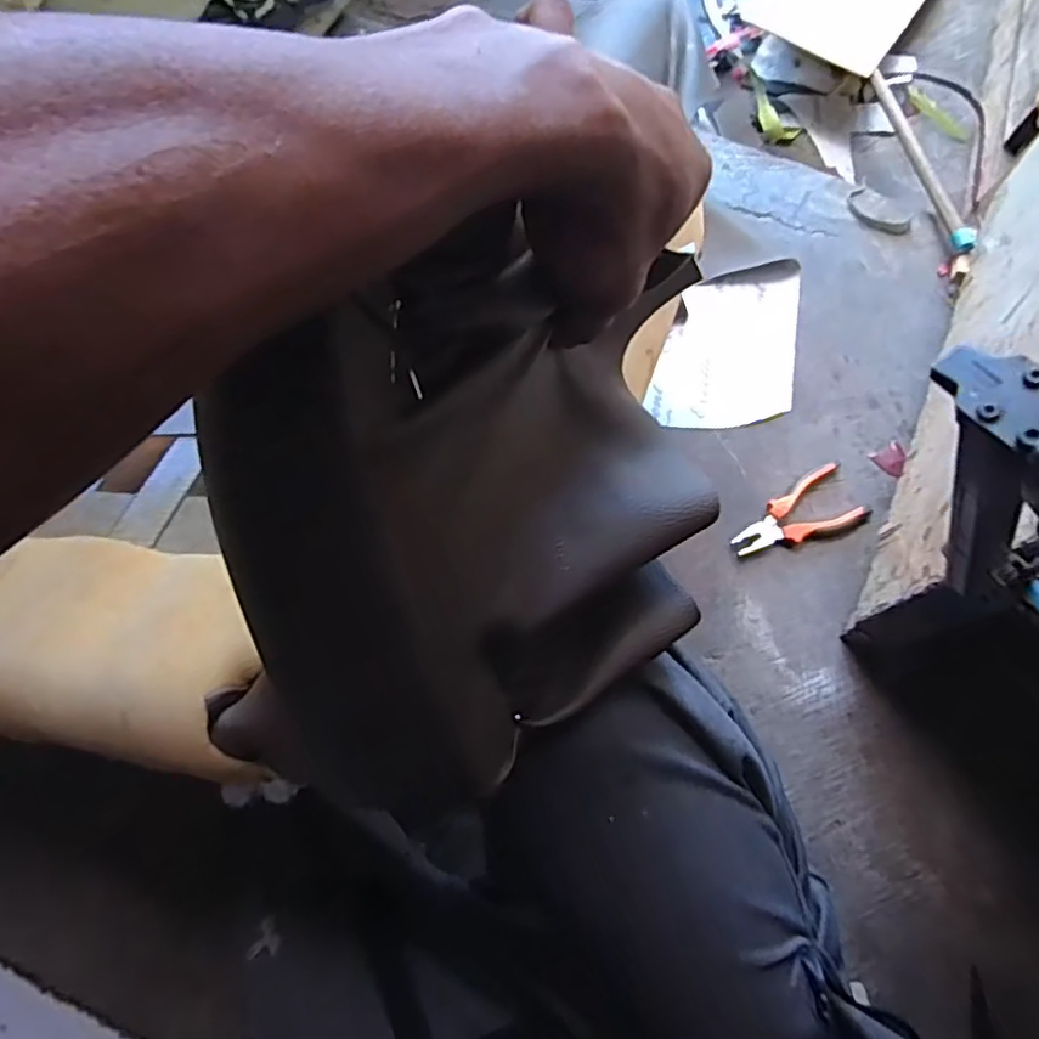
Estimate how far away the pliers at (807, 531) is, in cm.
83.8
